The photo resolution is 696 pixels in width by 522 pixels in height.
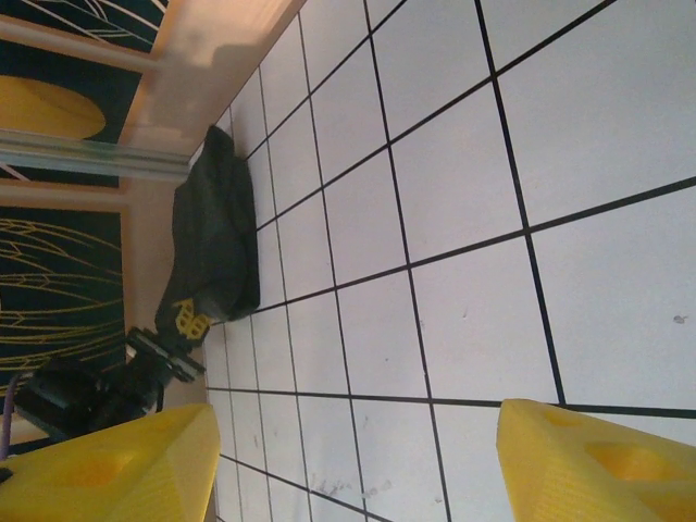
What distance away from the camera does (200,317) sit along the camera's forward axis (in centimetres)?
57.2

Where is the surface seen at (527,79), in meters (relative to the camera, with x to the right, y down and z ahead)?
(0.105, -0.108, 0.247)

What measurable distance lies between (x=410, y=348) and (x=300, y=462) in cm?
22.6

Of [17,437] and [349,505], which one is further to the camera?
[17,437]

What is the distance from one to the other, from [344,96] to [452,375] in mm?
260

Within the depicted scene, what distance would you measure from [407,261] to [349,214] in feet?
0.277

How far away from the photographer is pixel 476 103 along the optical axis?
276 mm

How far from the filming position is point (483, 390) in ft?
0.901

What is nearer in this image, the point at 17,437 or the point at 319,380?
the point at 319,380

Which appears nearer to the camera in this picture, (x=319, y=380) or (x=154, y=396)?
(x=319, y=380)

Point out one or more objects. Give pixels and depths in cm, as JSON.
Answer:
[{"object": "black t-shirt", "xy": [218, 239], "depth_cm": 53.2}]

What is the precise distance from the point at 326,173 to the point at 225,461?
47.8 centimetres

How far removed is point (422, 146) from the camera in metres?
0.315

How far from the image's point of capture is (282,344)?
49.5cm

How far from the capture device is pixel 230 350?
2.044 ft

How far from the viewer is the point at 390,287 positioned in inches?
13.54

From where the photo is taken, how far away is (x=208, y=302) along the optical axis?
0.548 m

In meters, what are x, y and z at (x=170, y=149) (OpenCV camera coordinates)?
(-0.313, -0.205, 0.755)
